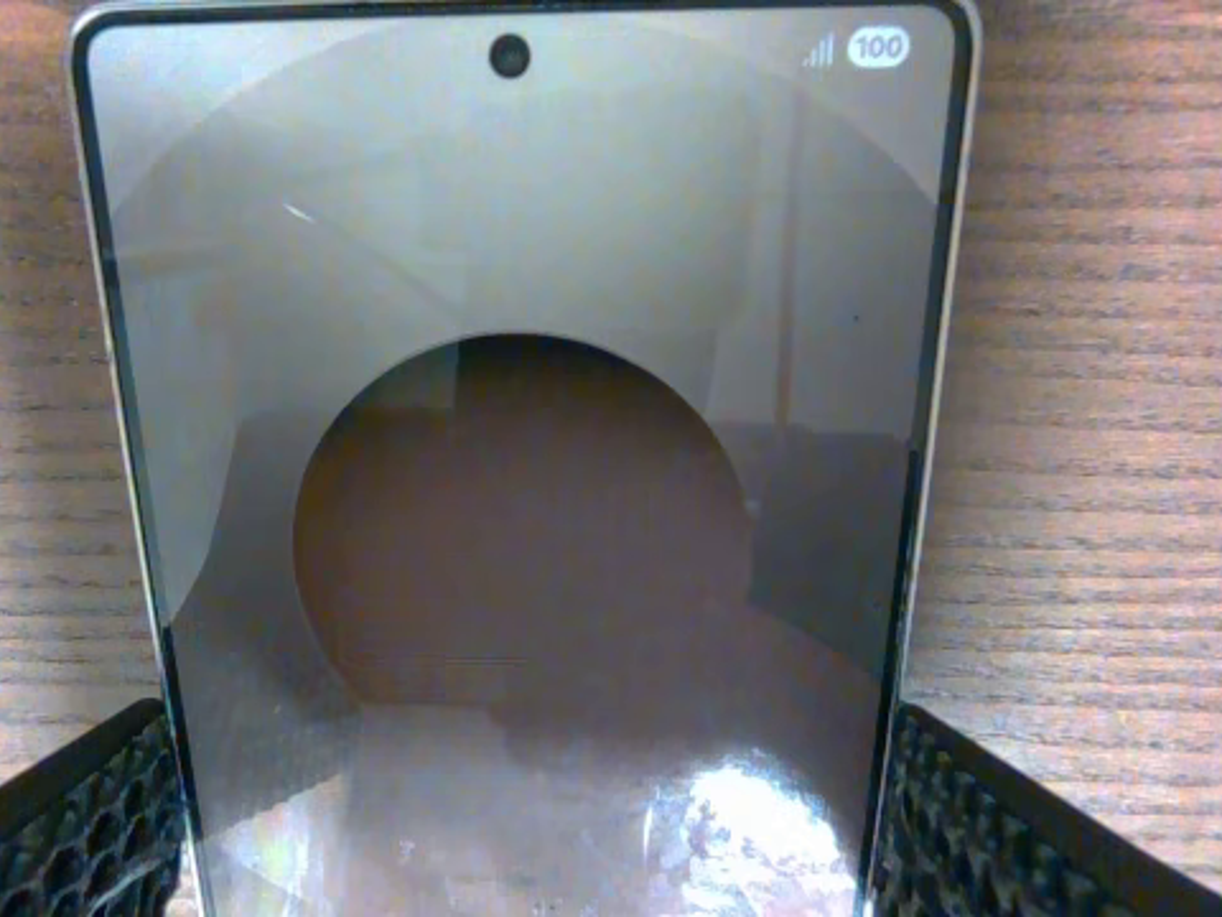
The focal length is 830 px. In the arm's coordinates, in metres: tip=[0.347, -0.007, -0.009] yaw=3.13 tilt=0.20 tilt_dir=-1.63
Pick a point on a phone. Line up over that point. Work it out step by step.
Phone: pixel (523, 245)
Going straight down, the gripper lands at: (524, 752)
Offset right in the picture ≈ -0.001 m
Offset up in the picture ≈ 0.056 m
Picture right, in the arm's axes = (cos(yaw), sin(yaw)) = (cos(3.13), sin(3.13)) = (-1.000, 0.012)
Picture up, in the arm's axes = (-sin(yaw), cos(yaw)) = (-0.012, -1.000)
Move = offset right * picture right + offset up * picture up = -0.001 * (-1.000, 0.012) + 0.056 * (-0.012, -1.000) = (0.000, -0.056) m
New position = tip + move = (0.347, -0.007) + (0.000, -0.056) = (0.347, -0.063) m
Length of the move = sqrt(0.000^2 + (-0.056)^2) = 0.056 m
Already lined up (within 0.02 m)? 0.056 >= 0.02, so no
